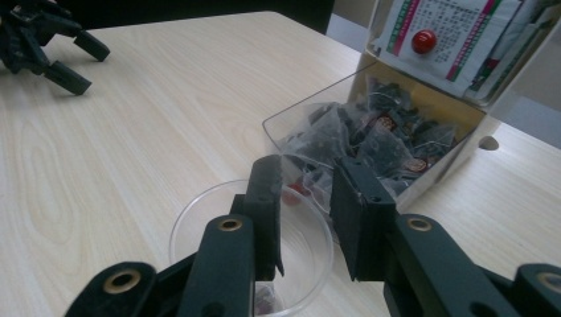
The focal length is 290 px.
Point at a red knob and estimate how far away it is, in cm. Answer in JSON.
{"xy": [424, 42], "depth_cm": 21.3}
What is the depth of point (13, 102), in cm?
32.0
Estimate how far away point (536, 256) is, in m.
0.25
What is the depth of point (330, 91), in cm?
27.7
